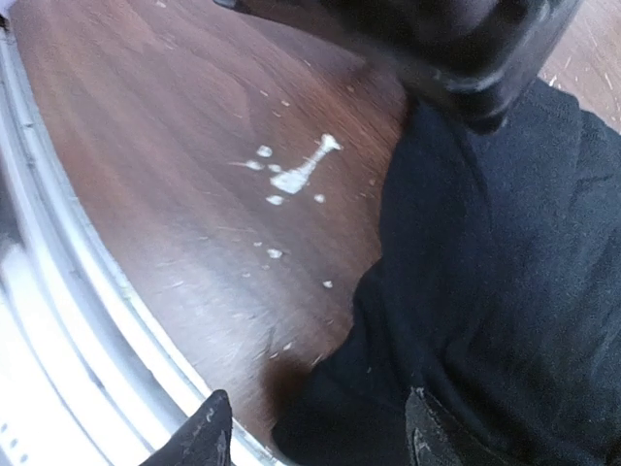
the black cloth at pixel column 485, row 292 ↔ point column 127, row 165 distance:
169 mm
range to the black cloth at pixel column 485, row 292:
123 mm
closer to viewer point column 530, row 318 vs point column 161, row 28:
point column 530, row 318
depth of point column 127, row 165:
136 mm
